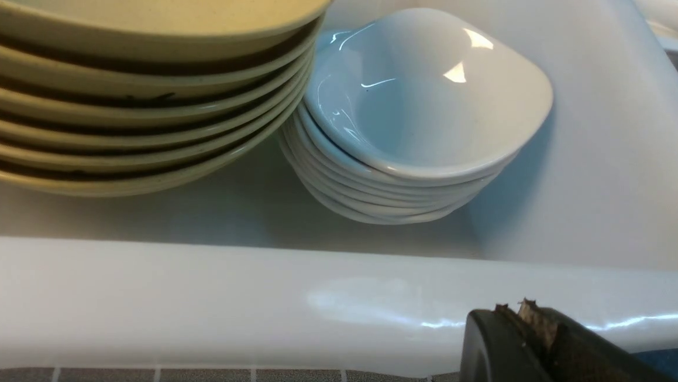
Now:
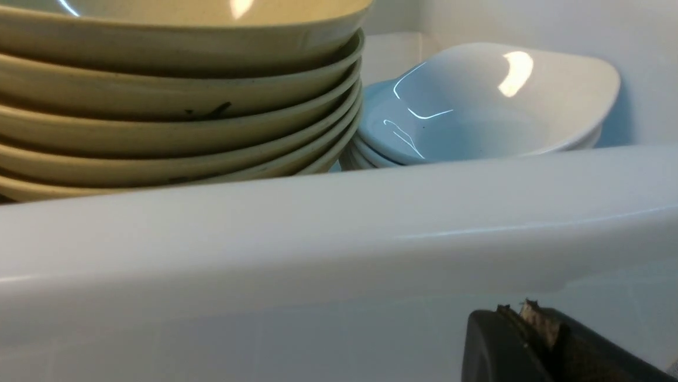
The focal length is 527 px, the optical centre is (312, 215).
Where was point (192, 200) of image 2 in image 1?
[127, 261]
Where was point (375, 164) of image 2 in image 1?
[313, 141]
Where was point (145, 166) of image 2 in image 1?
[80, 143]
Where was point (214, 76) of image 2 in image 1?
[159, 69]
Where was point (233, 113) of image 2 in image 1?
[175, 100]
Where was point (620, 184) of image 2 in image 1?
[488, 297]
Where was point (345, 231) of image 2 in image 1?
[259, 319]
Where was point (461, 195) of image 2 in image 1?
[362, 290]
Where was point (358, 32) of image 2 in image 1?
[318, 18]
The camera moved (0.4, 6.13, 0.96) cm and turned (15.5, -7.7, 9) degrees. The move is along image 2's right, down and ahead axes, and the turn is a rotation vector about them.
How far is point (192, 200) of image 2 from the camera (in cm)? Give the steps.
Same point in image 1: (127, 261)
Lens distortion: small
With the camera's turn undone = (127, 261) rotated by (-15.5, 7.7, -9) degrees = (215, 431)
Parallax in y = 431 - 200 = 231 px
Pixels from centre = 431 - 215 = 216 px
Depth = (focal length * move down - pixels from centre * move ahead) / parallax = (527 * 6.13 - 216 * 0.96) / 231 = (3230.51 - 207.36) / 231 = 3023.15 / 231 = 13.1 cm
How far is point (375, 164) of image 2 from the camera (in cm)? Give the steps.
Same point in image 1: (313, 141)
Lens distortion: small
With the camera's turn undone = (313, 141) rotated by (-15.5, 7.7, -9) degrees = (384, 279)
Parallax in y = 279 - 164 = 115 px
Pixels from centre = 279 - 215 = 64 px
Depth = (focal length * move down - pixels from centre * move ahead) / parallax = (527 * 6.13 - 64 * 0.96) / 115 = (3230.51 - 61.44) / 115 = 3169.07 / 115 = 27.6 cm
